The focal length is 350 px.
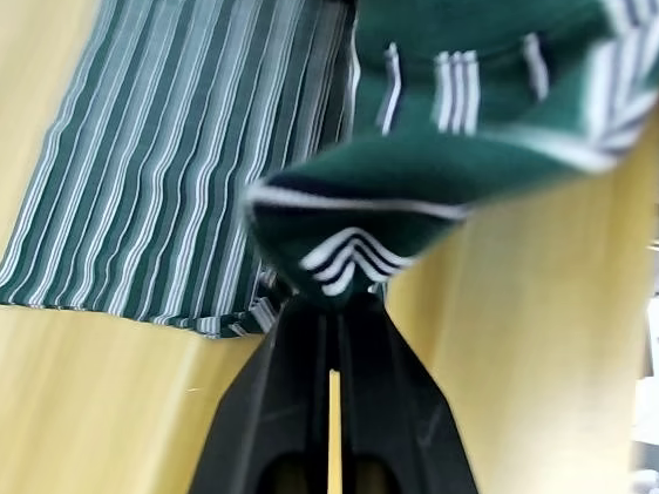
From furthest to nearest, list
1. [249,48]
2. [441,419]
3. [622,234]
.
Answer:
[249,48]
[622,234]
[441,419]

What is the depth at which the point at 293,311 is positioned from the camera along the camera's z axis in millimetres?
73

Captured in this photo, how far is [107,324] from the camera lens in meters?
0.228

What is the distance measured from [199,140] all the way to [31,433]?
0.220 metres

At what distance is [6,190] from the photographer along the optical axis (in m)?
0.278

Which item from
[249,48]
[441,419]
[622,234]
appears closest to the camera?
[441,419]

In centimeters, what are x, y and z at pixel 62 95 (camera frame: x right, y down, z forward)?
(-22.2, -12.6, 29.6)

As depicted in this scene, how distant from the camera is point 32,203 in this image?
269 millimetres

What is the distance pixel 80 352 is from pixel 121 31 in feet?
0.860

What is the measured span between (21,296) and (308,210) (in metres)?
0.284

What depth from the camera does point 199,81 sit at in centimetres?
26.9

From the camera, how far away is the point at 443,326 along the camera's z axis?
187mm

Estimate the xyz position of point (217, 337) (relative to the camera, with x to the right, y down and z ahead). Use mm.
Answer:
(-68, 55, 211)

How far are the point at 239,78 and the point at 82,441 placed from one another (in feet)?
0.854

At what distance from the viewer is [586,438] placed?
170 mm

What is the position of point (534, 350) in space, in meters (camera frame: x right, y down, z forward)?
(0.103, 0.052, 0.180)

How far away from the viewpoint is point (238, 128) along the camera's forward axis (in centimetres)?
25.2

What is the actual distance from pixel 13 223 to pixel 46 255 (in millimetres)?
47

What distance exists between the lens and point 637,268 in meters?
0.187

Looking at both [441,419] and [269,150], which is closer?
[441,419]

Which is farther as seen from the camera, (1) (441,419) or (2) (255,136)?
(2) (255,136)
